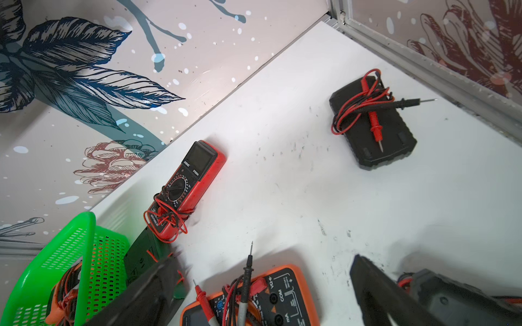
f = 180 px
Prompt: If I draw an arrow from the red multimeter @ (x=178, y=197) to the gripper, does it point left or right?
Response: Right

Prompt: For someone standing behind the camera and facing the same way, is the orange multimeter @ (x=283, y=303) to their right or left of the red multimeter @ (x=178, y=197)?
Response: Right

